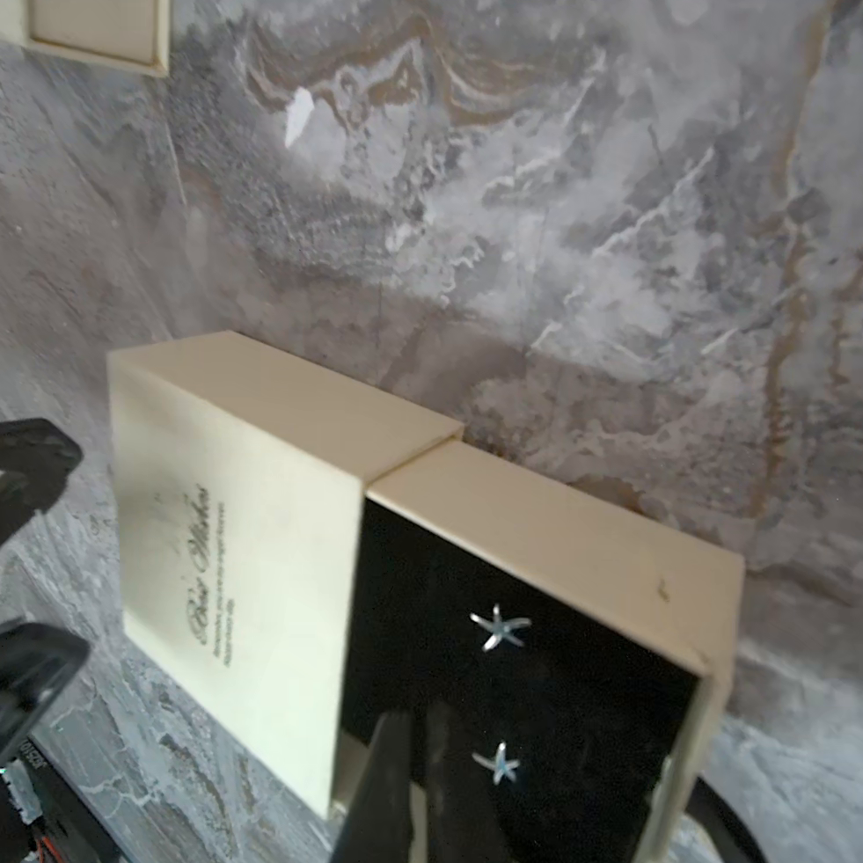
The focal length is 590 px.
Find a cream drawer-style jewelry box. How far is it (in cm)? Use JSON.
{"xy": [325, 540], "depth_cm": 10.8}
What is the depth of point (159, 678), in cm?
24.2
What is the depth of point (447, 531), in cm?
9.4
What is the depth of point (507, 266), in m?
0.115
